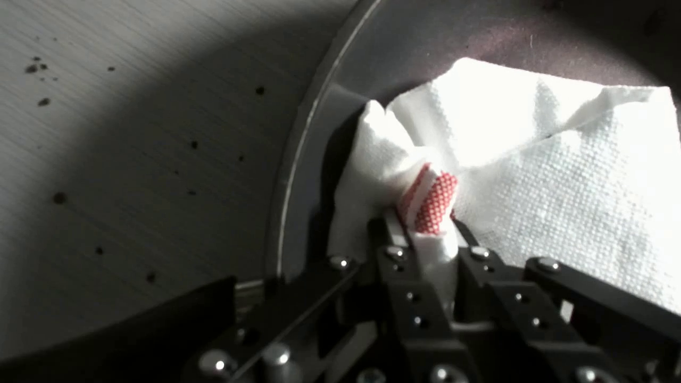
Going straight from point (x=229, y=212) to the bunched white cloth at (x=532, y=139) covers 6in.
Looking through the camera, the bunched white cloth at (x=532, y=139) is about 7in away.
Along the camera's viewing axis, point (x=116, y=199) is 7in out.
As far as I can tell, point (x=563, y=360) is 3in from the camera.
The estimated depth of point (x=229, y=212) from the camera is 7in.
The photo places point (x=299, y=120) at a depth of 5in.
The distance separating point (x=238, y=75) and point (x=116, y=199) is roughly 3in.
